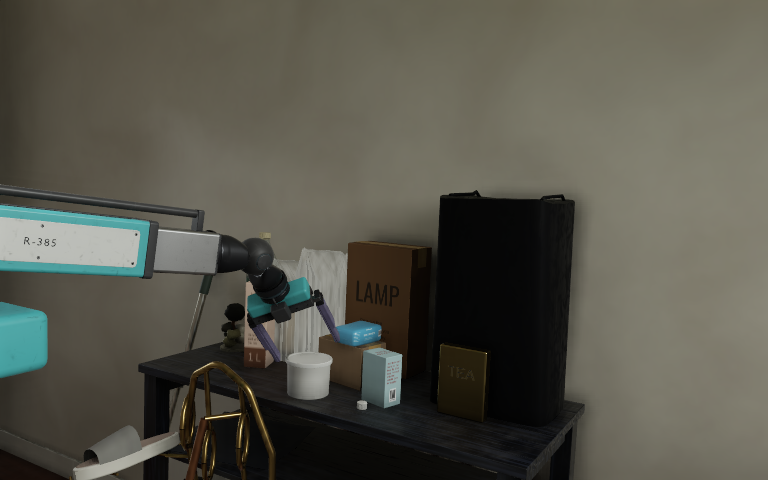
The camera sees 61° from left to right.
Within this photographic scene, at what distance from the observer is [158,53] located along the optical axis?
2.230m

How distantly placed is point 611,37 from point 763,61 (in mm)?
313

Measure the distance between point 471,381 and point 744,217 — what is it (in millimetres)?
667

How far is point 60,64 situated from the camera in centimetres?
251.2

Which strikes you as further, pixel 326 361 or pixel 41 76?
pixel 41 76

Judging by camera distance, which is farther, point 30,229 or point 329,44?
point 329,44

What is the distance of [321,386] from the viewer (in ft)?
4.871

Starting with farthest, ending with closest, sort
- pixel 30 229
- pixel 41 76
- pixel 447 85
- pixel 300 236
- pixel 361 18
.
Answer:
pixel 41 76 → pixel 300 236 → pixel 361 18 → pixel 447 85 → pixel 30 229

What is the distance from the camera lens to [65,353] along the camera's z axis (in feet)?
8.526

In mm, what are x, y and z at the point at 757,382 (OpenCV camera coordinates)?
(784, 299, 1363)

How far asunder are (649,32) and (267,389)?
1188 millimetres

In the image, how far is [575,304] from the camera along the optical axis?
5.080ft

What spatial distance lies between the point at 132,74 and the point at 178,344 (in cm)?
96.8

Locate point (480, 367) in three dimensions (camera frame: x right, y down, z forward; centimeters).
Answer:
(20.4, 26.9, 137.0)

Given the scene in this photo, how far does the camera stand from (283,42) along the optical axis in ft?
6.404

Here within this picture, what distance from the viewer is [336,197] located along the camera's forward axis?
1.884m

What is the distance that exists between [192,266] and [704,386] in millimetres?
1105

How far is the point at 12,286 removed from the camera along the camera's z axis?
2765mm

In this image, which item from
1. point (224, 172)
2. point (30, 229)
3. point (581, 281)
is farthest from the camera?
point (224, 172)

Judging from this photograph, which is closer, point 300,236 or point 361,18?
point 361,18

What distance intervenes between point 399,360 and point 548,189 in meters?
0.544

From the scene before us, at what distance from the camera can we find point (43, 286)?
8.695ft

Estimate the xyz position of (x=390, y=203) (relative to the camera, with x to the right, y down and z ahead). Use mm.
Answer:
(18, -101, 1793)
